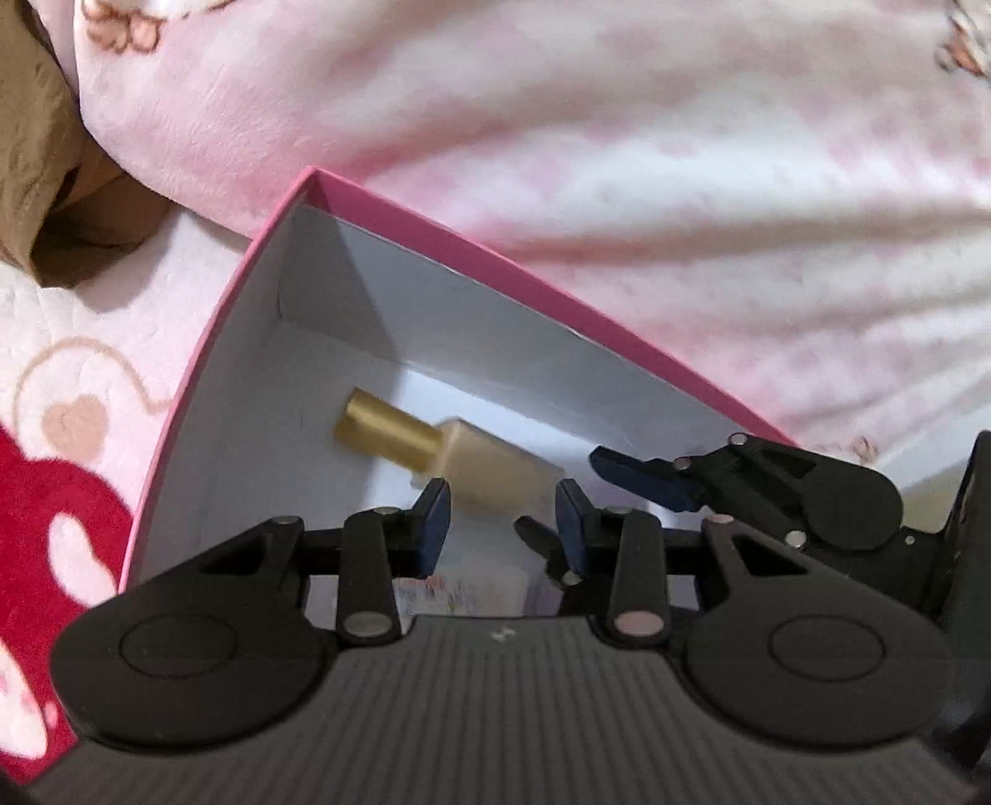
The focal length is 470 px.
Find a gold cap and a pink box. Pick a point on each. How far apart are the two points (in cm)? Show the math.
Gold cap: at (373, 428), depth ≈ 18.7 cm
Pink box: at (352, 291), depth ≈ 16.6 cm
Gap in the image plane ≈ 5.3 cm
Depth gap = 18.7 - 16.6 = 2.1 cm
Distance = sqrt(gap in the image plane^2 + depth gap^2) = sqrt(5.3^2 + 2.1^2) = 5.7 cm
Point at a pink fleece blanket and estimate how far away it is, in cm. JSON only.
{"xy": [765, 182], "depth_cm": 13.8}
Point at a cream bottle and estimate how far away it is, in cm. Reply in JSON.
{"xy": [490, 474], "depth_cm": 20.1}
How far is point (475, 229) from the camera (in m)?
0.157
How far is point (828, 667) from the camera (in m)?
0.042
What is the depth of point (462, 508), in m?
0.198
